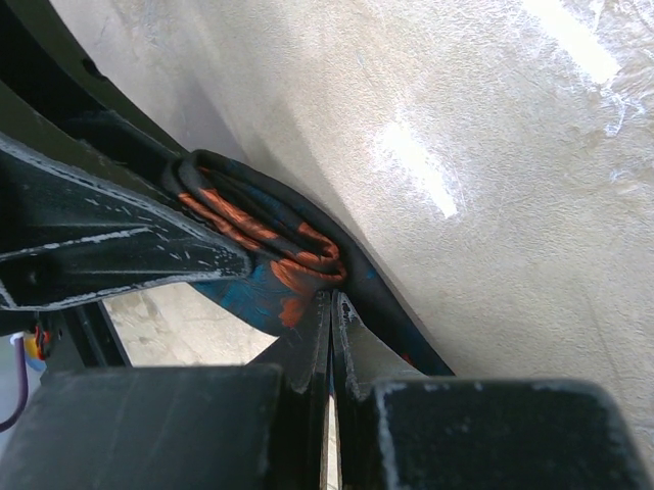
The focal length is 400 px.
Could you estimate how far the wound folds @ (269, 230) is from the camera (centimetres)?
13.9
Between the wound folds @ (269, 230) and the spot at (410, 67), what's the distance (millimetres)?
72
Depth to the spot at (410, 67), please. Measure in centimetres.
13.3
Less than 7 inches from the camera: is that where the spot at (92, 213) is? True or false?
True
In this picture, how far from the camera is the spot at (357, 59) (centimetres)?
14.4
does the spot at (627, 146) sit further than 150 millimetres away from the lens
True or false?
False
